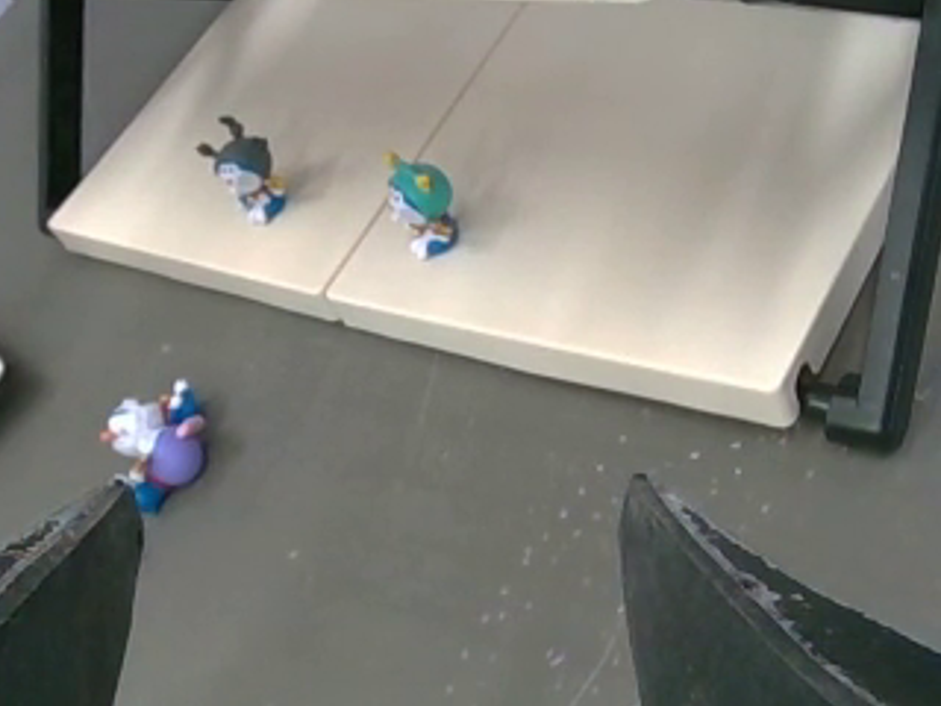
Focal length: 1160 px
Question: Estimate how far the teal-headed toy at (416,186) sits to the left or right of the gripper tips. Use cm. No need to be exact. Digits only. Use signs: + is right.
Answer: 1

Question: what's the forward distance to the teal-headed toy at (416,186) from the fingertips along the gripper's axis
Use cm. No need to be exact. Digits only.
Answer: 30

